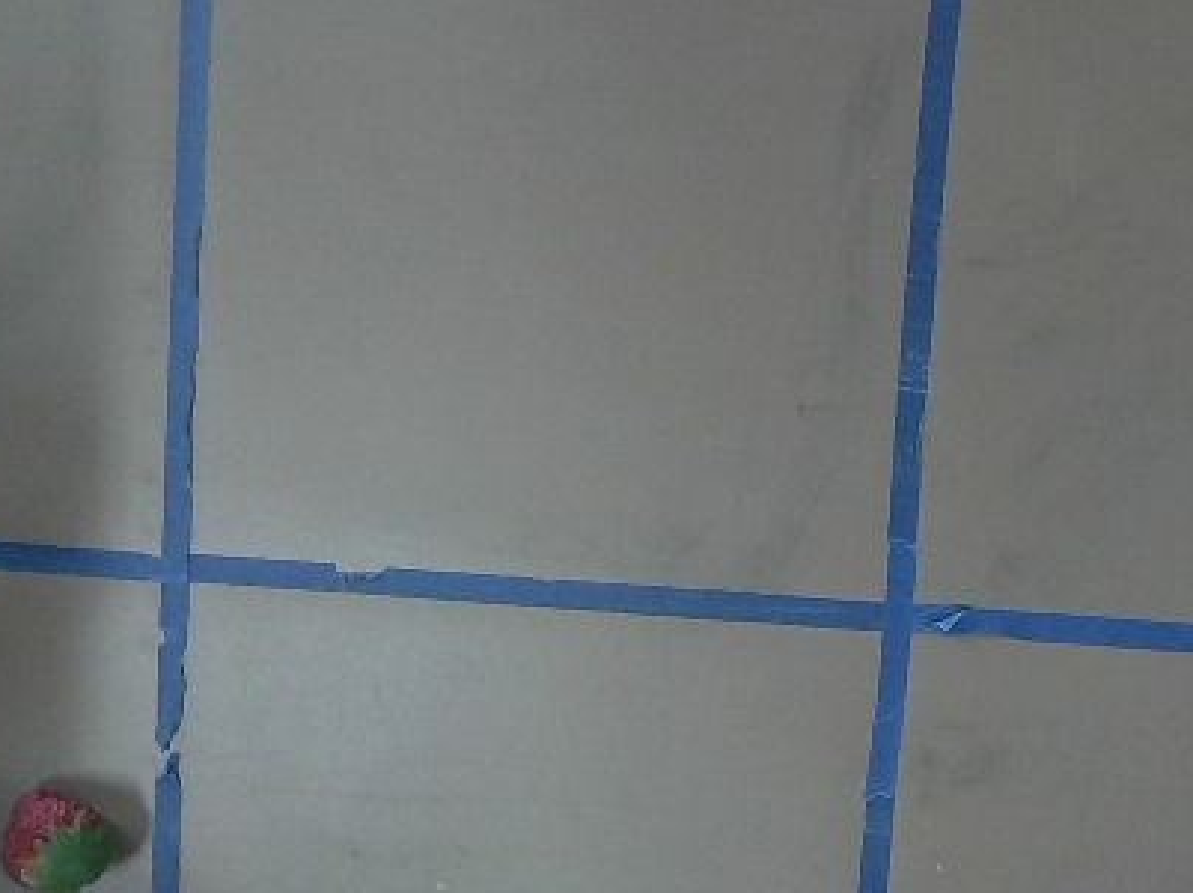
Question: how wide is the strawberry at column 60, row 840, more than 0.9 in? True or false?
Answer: True.

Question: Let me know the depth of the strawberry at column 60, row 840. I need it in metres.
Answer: Roughly 0.453 m from the viewpoint.

